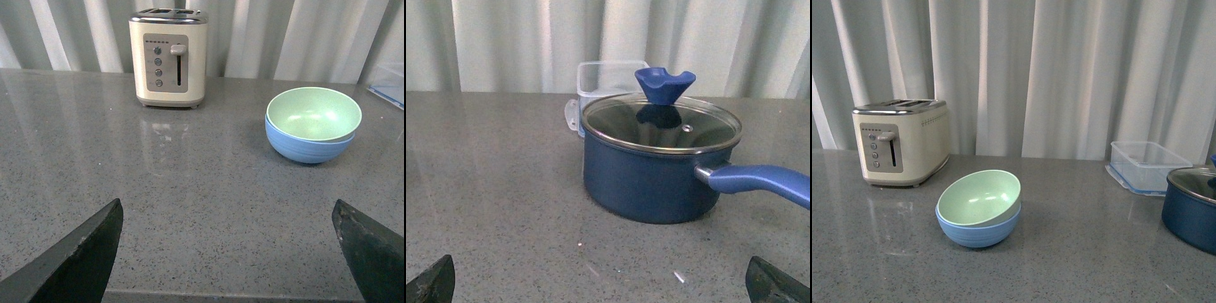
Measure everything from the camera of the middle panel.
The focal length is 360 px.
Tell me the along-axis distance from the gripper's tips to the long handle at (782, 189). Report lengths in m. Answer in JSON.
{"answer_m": 0.150}
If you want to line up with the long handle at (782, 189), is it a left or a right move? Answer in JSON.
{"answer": "right"}
